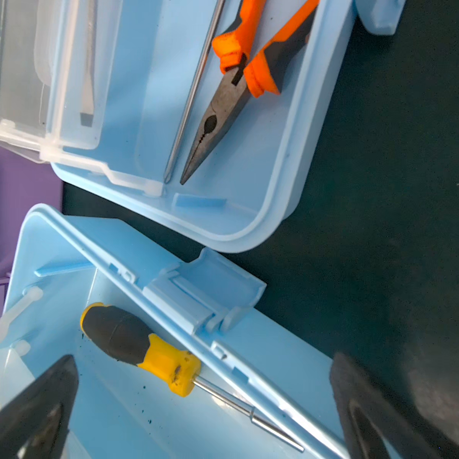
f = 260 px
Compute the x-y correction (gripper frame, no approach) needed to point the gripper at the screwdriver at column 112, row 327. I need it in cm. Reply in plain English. Move 6.3 cm to the left and 6.3 cm down.
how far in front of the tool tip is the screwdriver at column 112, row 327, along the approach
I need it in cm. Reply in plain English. Approx. 7.9 cm.
